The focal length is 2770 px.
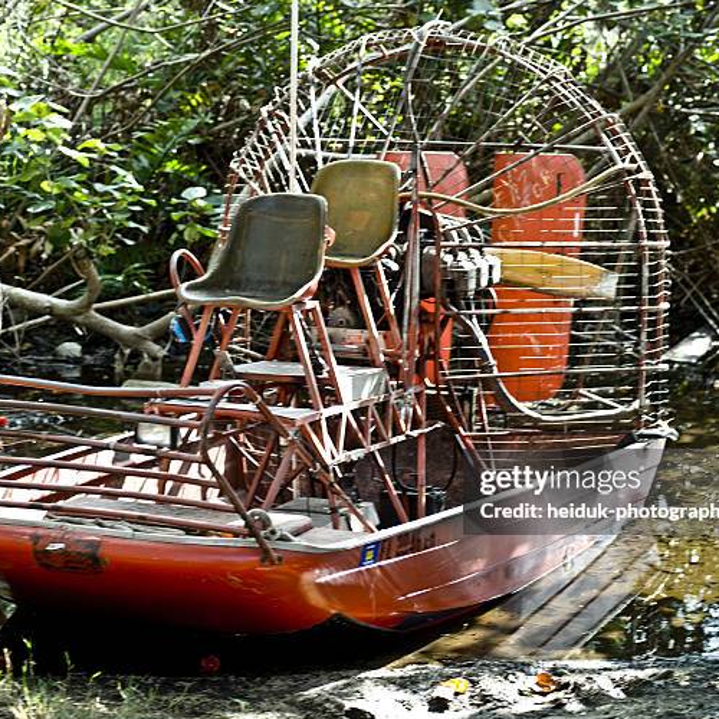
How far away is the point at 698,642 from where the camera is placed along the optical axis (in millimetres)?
12761

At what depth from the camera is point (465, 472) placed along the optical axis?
13.9 m

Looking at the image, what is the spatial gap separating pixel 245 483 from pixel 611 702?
143 inches

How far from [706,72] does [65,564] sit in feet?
51.7

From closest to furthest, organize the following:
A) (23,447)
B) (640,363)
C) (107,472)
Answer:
(107,472)
(640,363)
(23,447)

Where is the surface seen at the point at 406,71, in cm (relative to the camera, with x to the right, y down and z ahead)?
(24, -145, 1394)

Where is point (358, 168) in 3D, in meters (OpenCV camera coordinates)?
(0.00, -0.91, 13.31)

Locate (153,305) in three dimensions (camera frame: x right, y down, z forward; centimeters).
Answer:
(-204, -53, 2740)

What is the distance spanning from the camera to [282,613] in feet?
35.1

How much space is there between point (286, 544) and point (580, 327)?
15.3 m

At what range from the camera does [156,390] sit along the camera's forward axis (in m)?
10.8

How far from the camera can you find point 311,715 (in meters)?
10.1

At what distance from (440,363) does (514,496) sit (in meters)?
0.74

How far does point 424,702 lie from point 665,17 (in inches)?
537

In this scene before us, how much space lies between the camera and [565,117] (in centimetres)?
2032

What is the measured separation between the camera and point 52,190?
1848cm

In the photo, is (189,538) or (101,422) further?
(101,422)

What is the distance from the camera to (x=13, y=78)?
1848 cm

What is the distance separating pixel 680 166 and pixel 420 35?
523 inches

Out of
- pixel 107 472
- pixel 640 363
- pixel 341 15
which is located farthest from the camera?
pixel 341 15

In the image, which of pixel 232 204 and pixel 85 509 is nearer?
pixel 85 509

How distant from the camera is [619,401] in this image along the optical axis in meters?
16.5

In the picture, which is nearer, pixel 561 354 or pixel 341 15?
pixel 561 354
